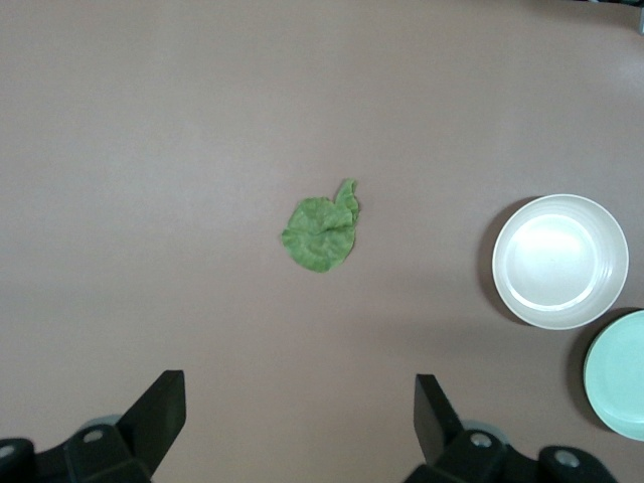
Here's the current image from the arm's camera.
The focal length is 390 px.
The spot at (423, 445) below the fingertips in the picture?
Yes.
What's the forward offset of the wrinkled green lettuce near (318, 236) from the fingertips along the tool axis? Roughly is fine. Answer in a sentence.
Only counting the approach direction, the wrinkled green lettuce near (318, 236) is forward of the fingertip plane by 42 cm.
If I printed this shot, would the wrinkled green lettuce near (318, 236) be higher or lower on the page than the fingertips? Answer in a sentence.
In the shot, the wrinkled green lettuce near (318, 236) appears higher than the fingertips.
